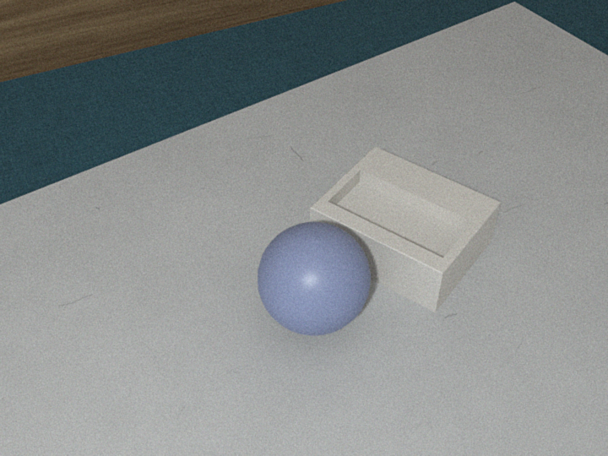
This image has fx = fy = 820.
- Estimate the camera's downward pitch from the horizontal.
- ~45°
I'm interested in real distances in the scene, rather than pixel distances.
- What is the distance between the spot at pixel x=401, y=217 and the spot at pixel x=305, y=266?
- ~9.1 cm
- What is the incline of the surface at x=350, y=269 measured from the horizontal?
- ~48°
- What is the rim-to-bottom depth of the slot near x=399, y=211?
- ~0.9 cm
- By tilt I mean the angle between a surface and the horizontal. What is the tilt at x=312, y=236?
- ~7°
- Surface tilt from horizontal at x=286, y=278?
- ~50°
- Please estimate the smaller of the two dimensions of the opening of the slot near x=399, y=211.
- ~3.3 cm
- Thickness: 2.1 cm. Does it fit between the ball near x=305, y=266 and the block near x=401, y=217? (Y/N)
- N
